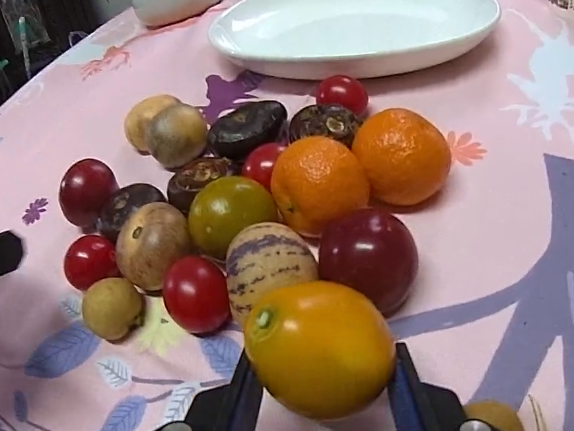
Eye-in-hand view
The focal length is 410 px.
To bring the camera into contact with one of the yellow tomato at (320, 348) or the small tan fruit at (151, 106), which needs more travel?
the small tan fruit
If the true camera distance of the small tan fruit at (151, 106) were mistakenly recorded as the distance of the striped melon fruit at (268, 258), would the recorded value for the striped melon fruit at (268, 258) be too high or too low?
too high
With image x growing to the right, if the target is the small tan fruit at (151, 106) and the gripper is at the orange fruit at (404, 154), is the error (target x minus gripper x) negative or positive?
negative
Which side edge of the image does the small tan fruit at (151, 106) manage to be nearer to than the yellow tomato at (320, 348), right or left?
left
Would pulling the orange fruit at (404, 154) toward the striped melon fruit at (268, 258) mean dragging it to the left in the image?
yes
